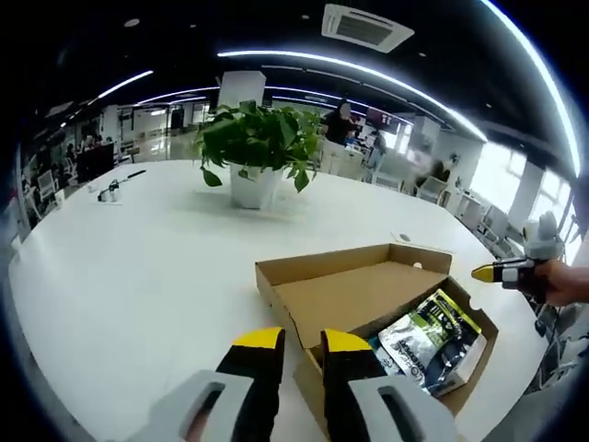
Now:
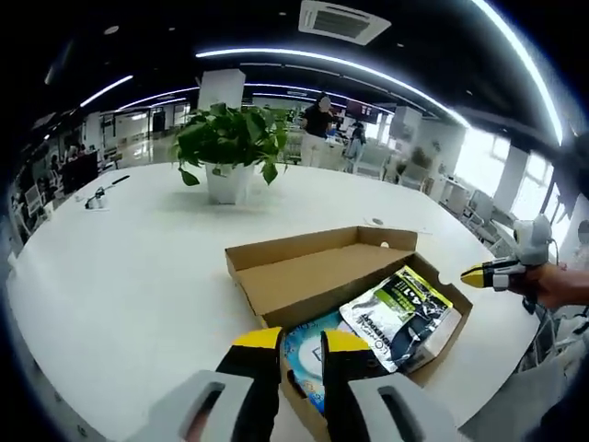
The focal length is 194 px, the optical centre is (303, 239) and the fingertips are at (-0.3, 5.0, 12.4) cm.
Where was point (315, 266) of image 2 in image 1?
[353, 287]
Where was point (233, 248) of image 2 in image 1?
[265, 262]
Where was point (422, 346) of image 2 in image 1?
[454, 372]
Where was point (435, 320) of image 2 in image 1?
[465, 346]
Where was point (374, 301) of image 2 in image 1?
[411, 326]
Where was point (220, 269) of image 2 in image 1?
[247, 282]
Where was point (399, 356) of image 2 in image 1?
[432, 383]
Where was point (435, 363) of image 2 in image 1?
[466, 390]
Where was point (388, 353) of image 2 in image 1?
[422, 380]
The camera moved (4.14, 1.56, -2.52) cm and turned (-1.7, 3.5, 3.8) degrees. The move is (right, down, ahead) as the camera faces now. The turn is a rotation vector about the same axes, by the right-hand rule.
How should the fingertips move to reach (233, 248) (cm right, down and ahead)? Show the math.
Same point in image 1: (265, 262)
Lens distortion: too large to triangulate
Estimated depth ~ 30.0 cm
Right of the camera ~ -11.3 cm
Down from the camera ~ 1.4 cm
From the fingertips = (right, down, depth) - fingertips = (-11.3, 1.4, 30.0) - (-0.3, 5.0, 12.4) = (-11.0, -3.6, 17.6) cm
Between the fingers? no
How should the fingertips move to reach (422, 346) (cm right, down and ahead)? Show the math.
Same point in image 1: (454, 372)
Lens distortion: too large to triangulate
Estimated depth ~ 18.3 cm
Right of the camera ~ 15.1 cm
Down from the camera ~ 13.5 cm
From the fingertips = (right, down, depth) - fingertips = (15.1, 13.5, 18.3) - (-0.3, 5.0, 12.4) = (15.4, 8.5, 5.9) cm
Between the fingers? no
